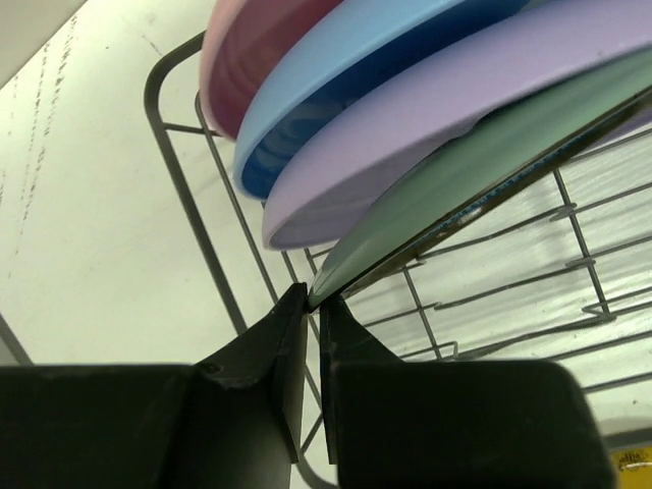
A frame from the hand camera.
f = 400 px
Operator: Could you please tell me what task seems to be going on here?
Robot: Handling dishes in a wire rack
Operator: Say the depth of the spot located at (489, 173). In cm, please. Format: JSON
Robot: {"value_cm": 9.3}
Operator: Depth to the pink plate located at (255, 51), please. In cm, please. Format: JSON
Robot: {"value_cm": 13.5}
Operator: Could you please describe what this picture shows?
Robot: A dark gripper holds the edge of a green dish beside purple, blue and pink dishes in a wire rack on a pale surface.
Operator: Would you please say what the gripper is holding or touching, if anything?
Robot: The gripper is holding the edge of a green dish.
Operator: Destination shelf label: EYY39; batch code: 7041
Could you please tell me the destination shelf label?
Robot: EYY39
